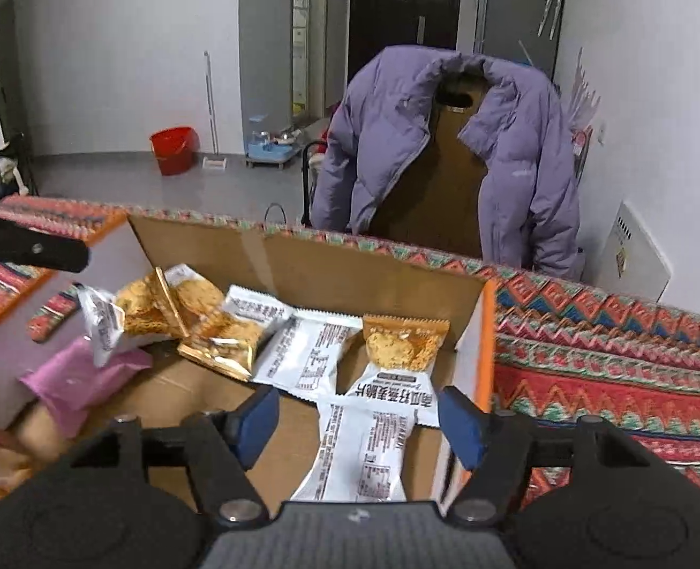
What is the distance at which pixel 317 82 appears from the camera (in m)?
3.609

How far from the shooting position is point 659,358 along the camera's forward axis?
28.3 centimetres

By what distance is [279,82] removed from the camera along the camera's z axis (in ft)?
9.275

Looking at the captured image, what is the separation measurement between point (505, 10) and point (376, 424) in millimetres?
2722

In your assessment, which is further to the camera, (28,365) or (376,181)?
(376,181)

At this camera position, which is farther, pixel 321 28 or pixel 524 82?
pixel 321 28

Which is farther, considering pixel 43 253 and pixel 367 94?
pixel 367 94

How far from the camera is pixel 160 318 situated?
266mm

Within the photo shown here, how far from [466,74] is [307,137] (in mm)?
2543

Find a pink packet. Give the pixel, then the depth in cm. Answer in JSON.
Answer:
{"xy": [74, 384], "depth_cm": 22.3}

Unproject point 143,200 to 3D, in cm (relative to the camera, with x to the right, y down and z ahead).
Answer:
(-131.4, -54.2, 226.2)

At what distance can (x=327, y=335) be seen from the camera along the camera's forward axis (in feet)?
0.927

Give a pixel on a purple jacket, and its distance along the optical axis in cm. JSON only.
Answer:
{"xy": [391, 136], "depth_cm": 90.3}

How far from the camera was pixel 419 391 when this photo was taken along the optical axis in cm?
23.9

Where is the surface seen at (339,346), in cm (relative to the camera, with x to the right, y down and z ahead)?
(-0.7, 4.3, 27.3)

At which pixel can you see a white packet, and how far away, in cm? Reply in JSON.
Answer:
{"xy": [364, 454], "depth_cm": 20.7}

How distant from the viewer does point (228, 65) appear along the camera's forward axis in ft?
7.377

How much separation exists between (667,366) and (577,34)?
2.134 meters

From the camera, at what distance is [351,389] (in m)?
0.247

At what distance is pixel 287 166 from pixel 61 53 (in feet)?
8.144
